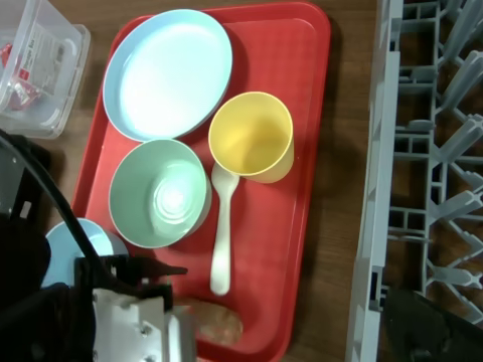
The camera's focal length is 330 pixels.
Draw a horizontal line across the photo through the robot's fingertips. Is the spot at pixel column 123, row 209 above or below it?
Above.
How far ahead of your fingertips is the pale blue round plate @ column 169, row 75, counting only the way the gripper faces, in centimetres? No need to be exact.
38 centimetres.
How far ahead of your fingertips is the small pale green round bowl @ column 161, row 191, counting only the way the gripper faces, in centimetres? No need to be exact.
27 centimetres.
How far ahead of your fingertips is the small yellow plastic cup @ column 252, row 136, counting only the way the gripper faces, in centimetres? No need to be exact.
26 centimetres.
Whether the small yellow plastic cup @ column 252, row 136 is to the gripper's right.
Yes.
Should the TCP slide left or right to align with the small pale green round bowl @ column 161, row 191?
Left.
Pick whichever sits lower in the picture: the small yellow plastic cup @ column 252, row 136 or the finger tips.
The finger tips.
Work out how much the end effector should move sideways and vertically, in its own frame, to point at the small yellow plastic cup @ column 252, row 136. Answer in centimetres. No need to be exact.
Right 2 centimetres, down 3 centimetres.
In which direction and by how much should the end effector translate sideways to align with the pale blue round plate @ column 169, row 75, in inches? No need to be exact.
Left 3 inches.
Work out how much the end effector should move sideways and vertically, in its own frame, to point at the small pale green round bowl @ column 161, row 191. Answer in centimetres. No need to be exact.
Left 8 centimetres, down 10 centimetres.
